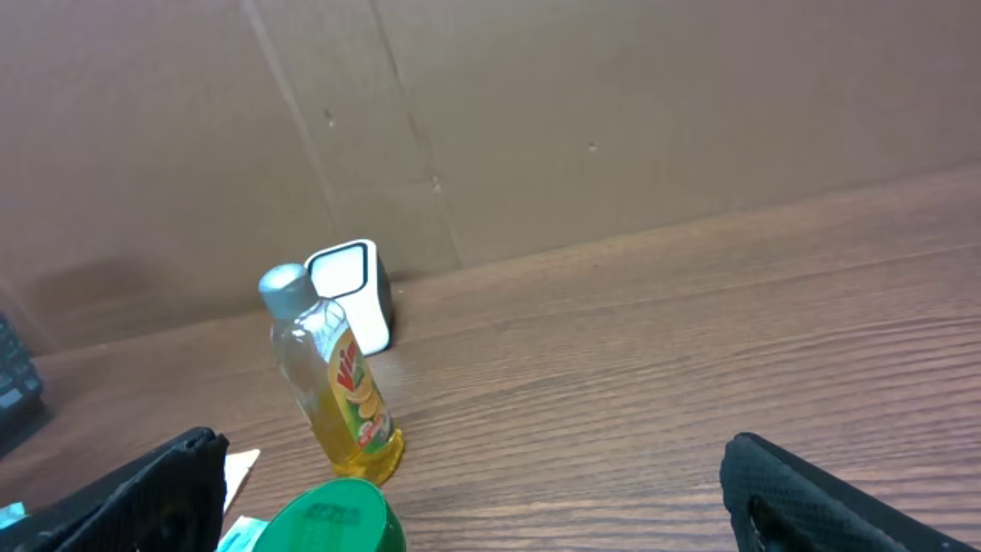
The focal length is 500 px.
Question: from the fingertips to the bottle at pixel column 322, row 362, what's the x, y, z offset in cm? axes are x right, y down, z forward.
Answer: (-10.3, 2.2, 22.0)

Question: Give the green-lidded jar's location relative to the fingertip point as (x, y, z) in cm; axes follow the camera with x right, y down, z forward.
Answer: (-6.7, 7.8, 13.1)

